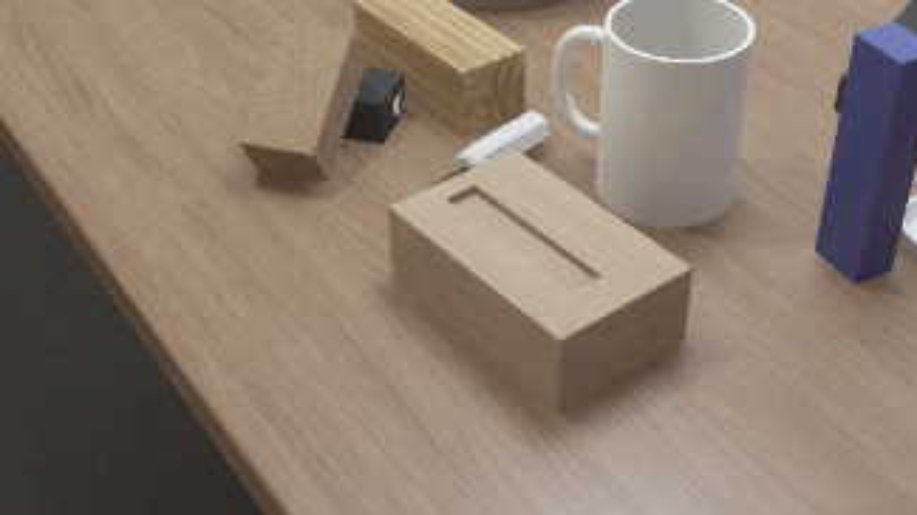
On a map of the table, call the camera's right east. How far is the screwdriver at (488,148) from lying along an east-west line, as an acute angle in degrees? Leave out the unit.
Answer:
45
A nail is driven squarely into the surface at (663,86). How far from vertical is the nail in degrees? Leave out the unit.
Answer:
90
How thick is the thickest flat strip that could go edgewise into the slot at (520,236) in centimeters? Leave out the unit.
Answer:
2.1
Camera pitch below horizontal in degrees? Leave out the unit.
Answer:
38
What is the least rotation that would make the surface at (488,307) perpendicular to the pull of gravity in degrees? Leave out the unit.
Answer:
89
